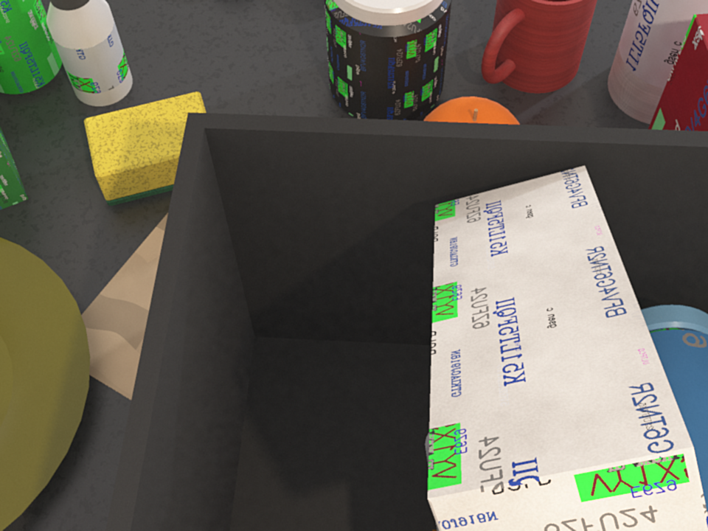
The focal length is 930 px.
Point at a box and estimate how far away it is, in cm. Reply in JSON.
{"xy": [548, 374], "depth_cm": 28.8}
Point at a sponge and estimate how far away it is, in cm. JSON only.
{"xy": [139, 147], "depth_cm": 65.8}
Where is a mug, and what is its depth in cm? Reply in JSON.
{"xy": [537, 43], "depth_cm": 68.2}
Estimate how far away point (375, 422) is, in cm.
58.6
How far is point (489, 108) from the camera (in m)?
0.63
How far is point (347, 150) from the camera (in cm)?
43.9
